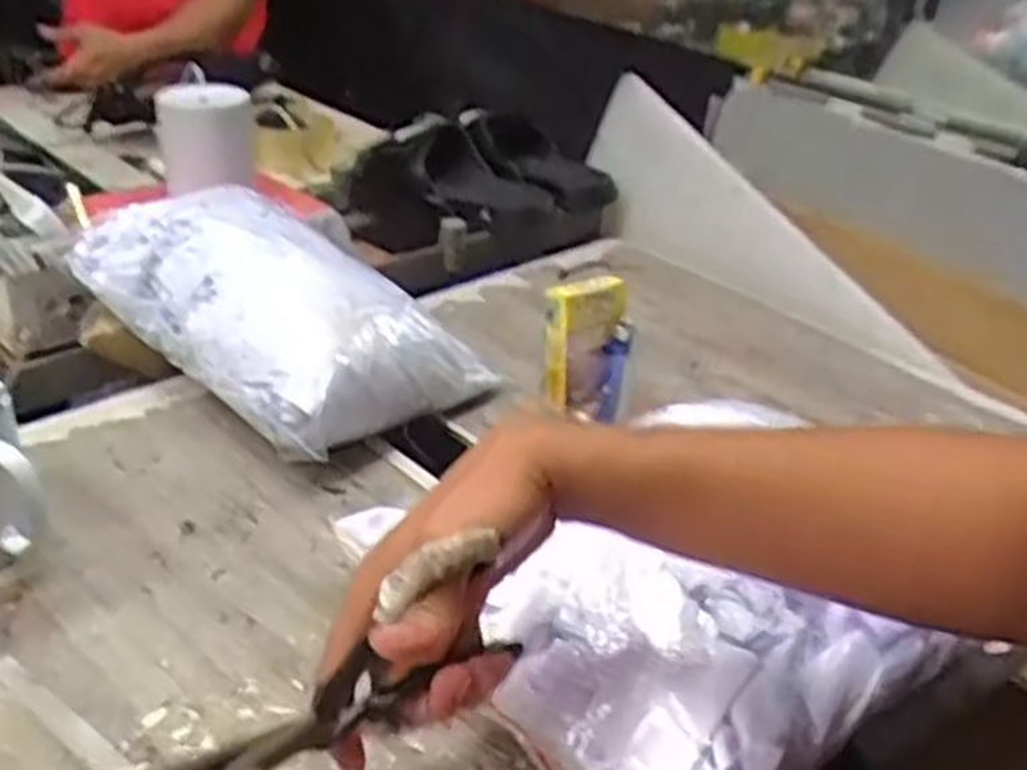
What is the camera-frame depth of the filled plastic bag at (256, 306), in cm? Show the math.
Edge pixels: (69, 255), (498, 385)
Physical size across the line of sight ≈ 34.5 cm
Size in the image = √((498 - 69)² + (385 - 255)²) = 448 px
Focal length ≈ 1020 px
Distance from the camera = focal length × physical size / size in the image = 1020 × 34.5 / 448 = 78.5 cm
